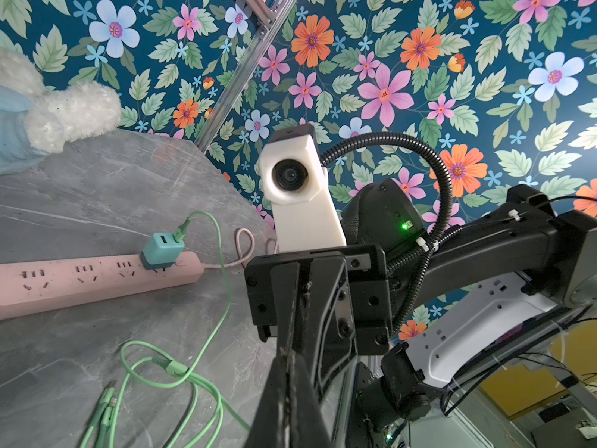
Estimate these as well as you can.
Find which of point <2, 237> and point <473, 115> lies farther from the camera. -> point <473, 115>
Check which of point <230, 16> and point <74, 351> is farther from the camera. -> point <230, 16>
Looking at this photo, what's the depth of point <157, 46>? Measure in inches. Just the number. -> 20.5
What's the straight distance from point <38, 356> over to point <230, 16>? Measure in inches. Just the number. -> 27.3
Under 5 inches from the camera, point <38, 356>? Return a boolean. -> false
